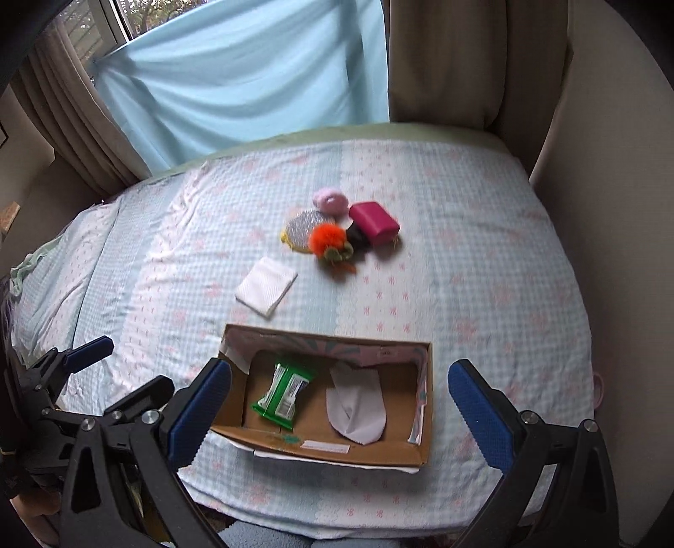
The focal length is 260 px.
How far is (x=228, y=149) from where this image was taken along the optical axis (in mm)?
783

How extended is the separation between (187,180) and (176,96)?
477mm

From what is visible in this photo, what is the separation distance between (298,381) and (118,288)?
68.5cm

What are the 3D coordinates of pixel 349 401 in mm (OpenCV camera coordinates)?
(20, 182, 387)

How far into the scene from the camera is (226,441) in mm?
384

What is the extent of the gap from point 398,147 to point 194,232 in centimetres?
61.4

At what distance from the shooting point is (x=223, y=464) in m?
0.363

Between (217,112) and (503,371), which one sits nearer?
(503,371)

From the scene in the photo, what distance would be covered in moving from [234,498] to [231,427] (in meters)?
0.161

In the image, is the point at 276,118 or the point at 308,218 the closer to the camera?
the point at 308,218

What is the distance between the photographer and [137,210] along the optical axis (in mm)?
759

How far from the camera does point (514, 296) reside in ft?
1.372

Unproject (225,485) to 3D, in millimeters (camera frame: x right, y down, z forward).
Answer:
(-210, 369, 343)

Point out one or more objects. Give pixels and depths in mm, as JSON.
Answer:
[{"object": "folded white napkin", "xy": [266, 286], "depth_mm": 514}, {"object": "green wipes packet", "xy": [284, 394], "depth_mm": 381}, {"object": "open cardboard box", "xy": [295, 447], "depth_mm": 300}]

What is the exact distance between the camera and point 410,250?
1.646 feet

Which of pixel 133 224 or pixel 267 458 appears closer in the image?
pixel 267 458

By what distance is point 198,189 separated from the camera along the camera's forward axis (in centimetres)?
70.5

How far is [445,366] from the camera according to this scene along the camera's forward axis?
0.396m
